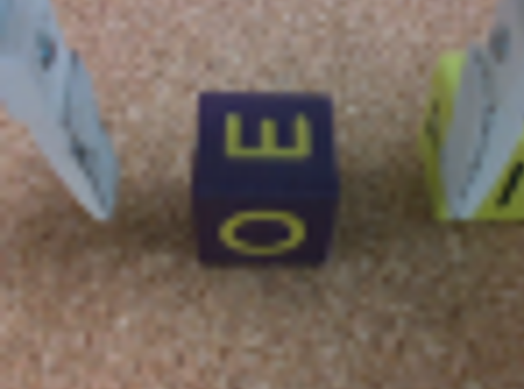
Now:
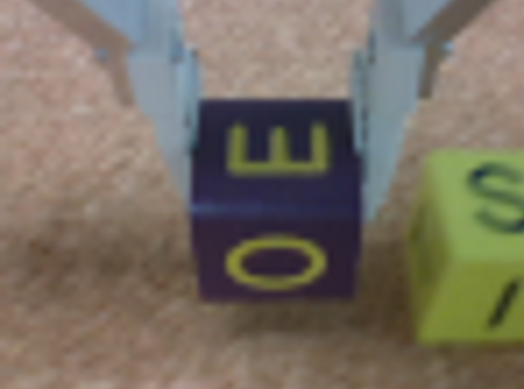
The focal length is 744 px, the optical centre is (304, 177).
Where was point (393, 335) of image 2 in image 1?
[411, 219]
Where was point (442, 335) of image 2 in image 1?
[455, 216]
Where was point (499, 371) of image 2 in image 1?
[506, 245]
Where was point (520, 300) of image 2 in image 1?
out of view
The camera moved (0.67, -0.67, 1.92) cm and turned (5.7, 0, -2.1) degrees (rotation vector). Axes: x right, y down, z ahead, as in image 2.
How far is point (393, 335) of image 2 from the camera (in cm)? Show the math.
Match in image 1: (411, 219)
Lens distortion: small
Corrected for the turn = (411, 219) rotated by (-5.7, 0, 2.1) degrees = (409, 298)
Shift in y = 298 - 335 = -37 px
Pixels from centre = 298 - 177 = 121 px
Depth = (focal length · move down - pixels from centre · move ahead) / shift = (744 · (-0.67) - 121 · 1.92) / (-37) = (-498.48 - 232.32) / (-37) = -730.8 / (-37) = 19.8 cm
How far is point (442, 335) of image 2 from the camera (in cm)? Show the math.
Match in image 1: (455, 216)
Lens distortion: small
Corrected for the turn = (455, 216) rotated by (-5.7, 0, 2.1) degrees = (454, 296)
Shift in y = 296 - 335 = -39 px
Pixels from centre = 296 - 177 = 119 px
Depth = (focal length · move down - pixels from centre · move ahead) / shift = (744 · (-0.67) - 119 · 1.92) / (-39) = (-498.48 - 228.48) / (-39) = -726.96 / (-39) = 18.6 cm
